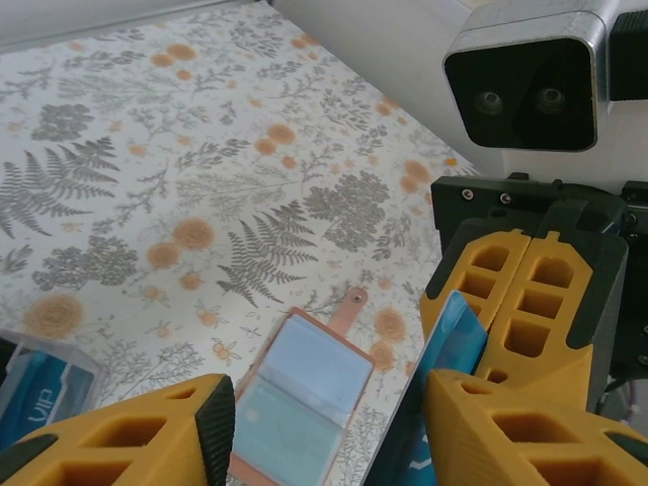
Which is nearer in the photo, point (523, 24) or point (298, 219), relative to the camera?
point (523, 24)

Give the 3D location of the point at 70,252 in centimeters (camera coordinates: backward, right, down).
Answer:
(-37.1, -23.4, 0.9)

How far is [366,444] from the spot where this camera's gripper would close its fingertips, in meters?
0.314

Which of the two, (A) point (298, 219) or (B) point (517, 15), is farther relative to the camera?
(A) point (298, 219)

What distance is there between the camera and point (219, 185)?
47.6 centimetres

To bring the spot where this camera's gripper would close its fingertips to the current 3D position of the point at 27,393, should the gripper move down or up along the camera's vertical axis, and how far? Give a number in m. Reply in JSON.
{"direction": "down", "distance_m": 0.065}

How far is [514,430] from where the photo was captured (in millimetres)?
72

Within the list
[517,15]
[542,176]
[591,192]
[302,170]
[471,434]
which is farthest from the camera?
[302,170]

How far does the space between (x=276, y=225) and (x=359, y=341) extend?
0.539 ft

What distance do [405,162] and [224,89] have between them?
0.296 m

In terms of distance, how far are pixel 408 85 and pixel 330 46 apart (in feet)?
0.613

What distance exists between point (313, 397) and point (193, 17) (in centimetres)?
62.5

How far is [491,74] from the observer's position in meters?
0.122

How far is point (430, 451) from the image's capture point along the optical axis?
9.0cm

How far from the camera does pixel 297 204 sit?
1.649ft

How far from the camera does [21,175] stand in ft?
1.298

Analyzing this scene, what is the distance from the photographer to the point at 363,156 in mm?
604

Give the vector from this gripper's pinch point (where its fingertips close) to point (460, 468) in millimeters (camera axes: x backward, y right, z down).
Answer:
(22, 23, 6)

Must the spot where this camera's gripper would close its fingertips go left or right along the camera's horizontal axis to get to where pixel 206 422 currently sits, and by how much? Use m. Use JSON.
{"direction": "left", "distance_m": 0.024}

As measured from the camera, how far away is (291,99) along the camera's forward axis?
0.620 meters

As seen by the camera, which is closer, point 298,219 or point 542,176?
point 542,176

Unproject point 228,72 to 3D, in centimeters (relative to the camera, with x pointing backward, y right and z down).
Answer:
(-60.5, -13.9, -26.1)

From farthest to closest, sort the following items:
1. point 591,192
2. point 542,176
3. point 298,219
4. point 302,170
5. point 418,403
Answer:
point 302,170 → point 298,219 → point 542,176 → point 591,192 → point 418,403

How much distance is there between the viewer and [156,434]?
71 millimetres

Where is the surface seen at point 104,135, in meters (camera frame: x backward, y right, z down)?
(-0.460, -0.250, -0.126)

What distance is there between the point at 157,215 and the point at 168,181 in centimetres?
5.0

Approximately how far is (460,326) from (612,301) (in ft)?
0.160
